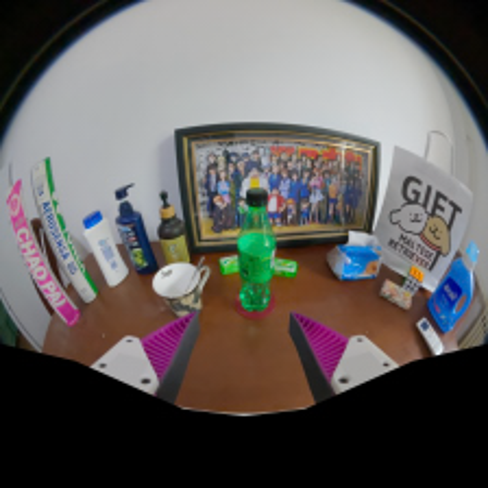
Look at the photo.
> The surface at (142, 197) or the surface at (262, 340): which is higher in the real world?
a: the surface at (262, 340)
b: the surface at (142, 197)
b
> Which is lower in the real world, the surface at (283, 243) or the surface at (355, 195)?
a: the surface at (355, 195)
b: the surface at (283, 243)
b
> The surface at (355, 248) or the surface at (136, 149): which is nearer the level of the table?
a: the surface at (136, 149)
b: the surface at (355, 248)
b
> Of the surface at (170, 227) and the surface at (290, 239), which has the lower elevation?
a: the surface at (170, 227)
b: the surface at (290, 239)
b
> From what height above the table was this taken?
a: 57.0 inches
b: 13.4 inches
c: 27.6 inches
b
